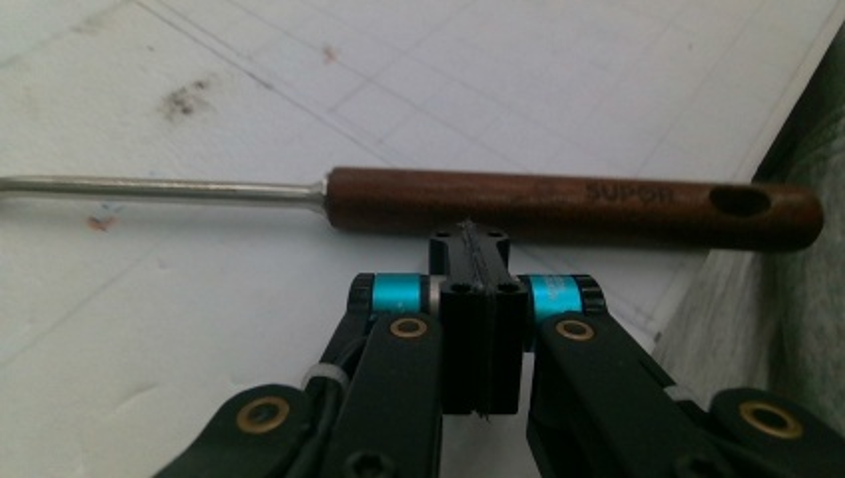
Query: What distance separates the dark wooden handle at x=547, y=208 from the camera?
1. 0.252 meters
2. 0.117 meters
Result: 2
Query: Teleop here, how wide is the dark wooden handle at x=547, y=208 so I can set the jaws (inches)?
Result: 0.7 inches.
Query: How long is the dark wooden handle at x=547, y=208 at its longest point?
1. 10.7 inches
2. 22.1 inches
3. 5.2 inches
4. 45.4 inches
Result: 3
